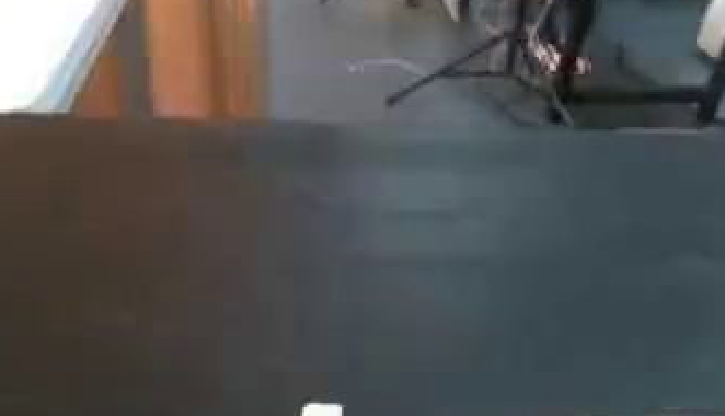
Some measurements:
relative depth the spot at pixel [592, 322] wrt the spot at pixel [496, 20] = -290.5 cm
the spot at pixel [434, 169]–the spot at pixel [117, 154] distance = 17.1 cm
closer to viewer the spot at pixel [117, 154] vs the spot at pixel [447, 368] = the spot at pixel [447, 368]
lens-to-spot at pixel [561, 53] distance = 229.2 cm
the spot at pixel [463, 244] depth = 33.9 cm
